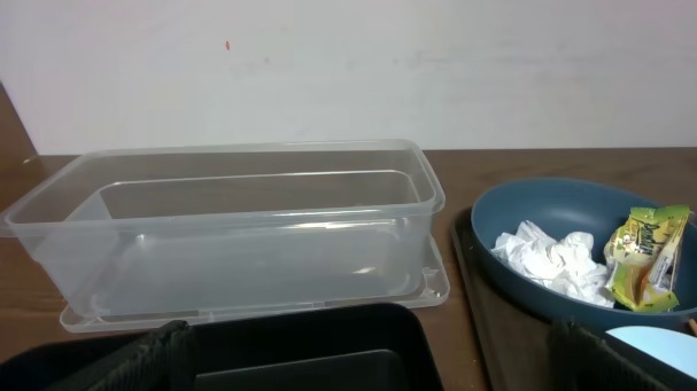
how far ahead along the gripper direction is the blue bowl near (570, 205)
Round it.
I'd say 12 inches.

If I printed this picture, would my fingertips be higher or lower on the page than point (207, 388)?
The fingertips are higher in the picture.

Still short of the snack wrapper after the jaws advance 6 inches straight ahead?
Yep

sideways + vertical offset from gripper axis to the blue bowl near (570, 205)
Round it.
Shift 9 inches right and 4 inches down.

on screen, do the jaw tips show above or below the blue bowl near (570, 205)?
The jaw tips appear below the blue bowl near (570, 205) in the image.

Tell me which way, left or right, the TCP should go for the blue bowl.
Right.

